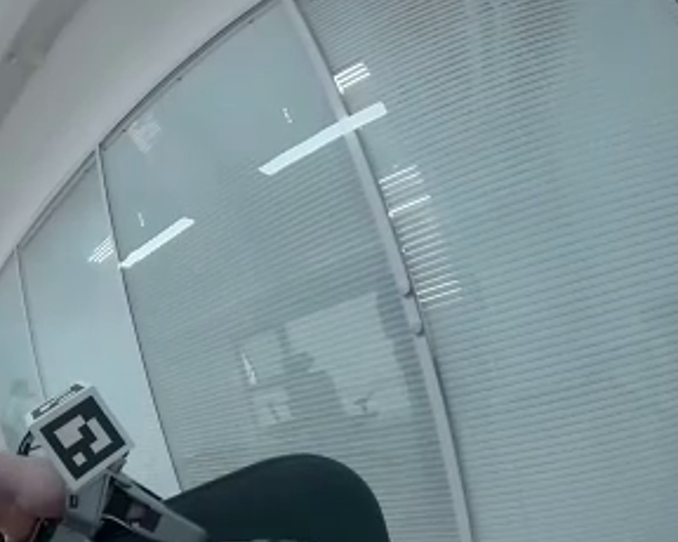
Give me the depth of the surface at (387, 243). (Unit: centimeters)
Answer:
102.3
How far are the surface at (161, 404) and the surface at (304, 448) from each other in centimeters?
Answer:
70.6
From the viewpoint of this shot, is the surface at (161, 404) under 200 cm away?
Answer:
yes
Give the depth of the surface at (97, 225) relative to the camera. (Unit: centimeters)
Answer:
158.0
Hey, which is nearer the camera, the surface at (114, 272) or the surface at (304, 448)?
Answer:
surface at (304, 448)
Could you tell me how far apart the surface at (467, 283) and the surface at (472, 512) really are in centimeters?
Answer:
64.0
